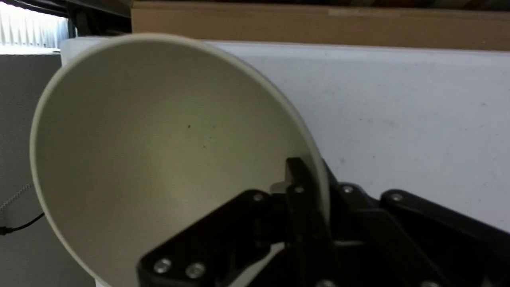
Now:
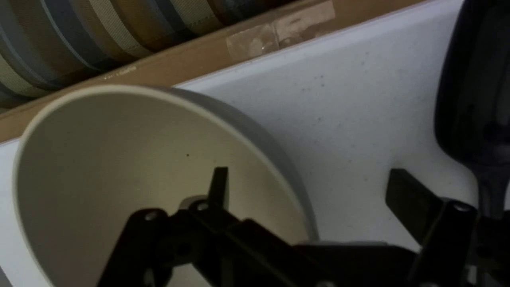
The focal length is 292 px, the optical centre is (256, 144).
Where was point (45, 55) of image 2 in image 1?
out of view
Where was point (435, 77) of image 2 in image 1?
out of view
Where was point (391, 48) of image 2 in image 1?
out of view
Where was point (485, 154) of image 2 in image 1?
out of view
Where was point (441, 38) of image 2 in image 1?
out of view
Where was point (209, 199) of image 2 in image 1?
on the gripper
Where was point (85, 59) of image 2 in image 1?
out of view
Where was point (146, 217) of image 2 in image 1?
on the gripper
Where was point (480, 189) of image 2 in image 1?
out of view
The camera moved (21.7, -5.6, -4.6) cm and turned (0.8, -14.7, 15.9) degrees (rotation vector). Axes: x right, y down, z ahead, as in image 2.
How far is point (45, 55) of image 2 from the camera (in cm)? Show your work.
Same point in image 1: out of view, so can't triangulate
Estimated depth ≈ 26.5 cm
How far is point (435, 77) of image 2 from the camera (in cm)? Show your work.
Same point in image 1: out of view, so can't triangulate
Estimated depth ≈ 14.3 cm
